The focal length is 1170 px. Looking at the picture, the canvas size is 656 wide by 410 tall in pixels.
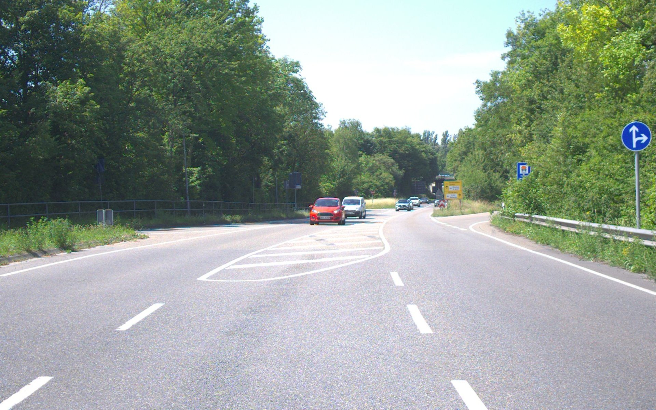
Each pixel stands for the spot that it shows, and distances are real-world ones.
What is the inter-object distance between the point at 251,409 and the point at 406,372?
79.6 inches

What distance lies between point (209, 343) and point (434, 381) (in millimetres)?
2919

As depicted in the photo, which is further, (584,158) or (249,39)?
(249,39)

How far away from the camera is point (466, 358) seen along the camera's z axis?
10.4 m

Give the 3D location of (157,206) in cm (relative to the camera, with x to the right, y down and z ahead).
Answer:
(-918, 30, 6374)

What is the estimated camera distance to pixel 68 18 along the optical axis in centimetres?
5700

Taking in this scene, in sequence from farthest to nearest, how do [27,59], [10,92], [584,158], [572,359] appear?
[27,59], [10,92], [584,158], [572,359]

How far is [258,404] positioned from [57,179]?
154 ft

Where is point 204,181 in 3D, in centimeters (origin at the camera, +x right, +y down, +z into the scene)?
(-769, -119, 7396)

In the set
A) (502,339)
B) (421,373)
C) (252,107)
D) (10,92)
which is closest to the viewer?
(421,373)

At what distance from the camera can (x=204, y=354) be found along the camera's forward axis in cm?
1059

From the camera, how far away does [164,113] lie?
64718 mm

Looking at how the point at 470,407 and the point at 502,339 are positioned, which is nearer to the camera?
the point at 470,407

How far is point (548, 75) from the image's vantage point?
56.6 meters

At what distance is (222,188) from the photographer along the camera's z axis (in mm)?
77901

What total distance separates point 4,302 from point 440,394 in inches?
328

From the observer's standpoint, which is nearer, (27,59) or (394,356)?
(394,356)

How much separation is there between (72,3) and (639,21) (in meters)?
30.8

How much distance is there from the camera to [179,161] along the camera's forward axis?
65522mm

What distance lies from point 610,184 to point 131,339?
69.8 feet

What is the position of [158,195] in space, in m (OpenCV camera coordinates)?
(-9.17, -0.29, 64.09)

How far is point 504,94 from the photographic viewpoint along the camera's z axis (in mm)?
61532

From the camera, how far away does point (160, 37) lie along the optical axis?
6671 cm
